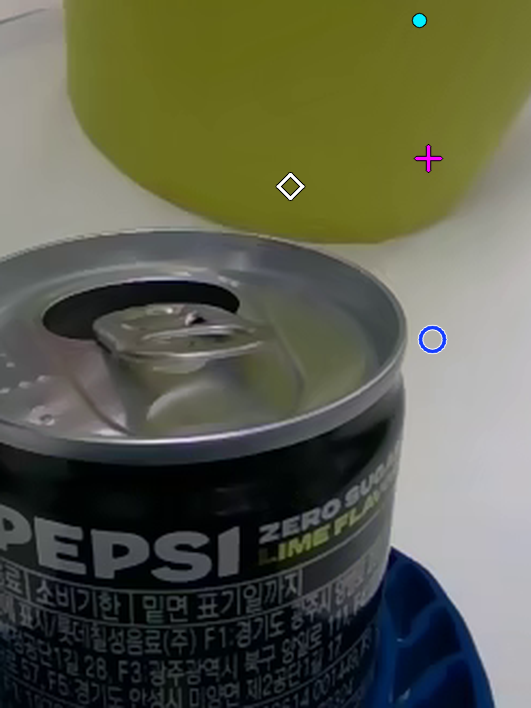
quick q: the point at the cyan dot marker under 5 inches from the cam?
No
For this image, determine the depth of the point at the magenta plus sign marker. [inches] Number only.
9.9
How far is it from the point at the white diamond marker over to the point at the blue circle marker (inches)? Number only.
2.4
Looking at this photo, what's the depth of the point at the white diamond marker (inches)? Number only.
9.8
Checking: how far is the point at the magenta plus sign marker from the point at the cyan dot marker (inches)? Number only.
2.1
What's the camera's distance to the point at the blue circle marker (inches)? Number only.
10.0
